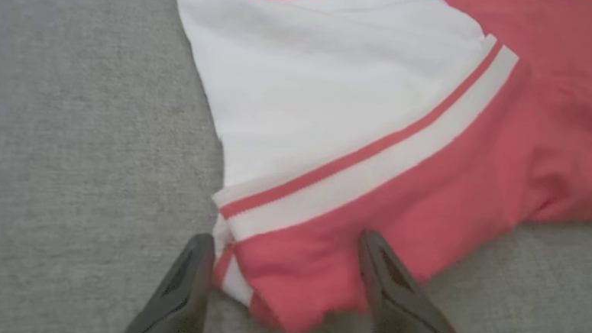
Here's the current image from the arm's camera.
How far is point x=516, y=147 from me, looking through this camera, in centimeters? ~15.1 centimeters
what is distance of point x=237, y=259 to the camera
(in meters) ~0.102 meters
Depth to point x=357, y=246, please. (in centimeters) ~11.0 centimeters
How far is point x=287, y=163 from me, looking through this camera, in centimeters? ~12.0 centimeters
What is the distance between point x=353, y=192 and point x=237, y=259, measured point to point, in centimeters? ~4.0 centimeters
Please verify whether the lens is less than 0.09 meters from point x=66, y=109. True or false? False
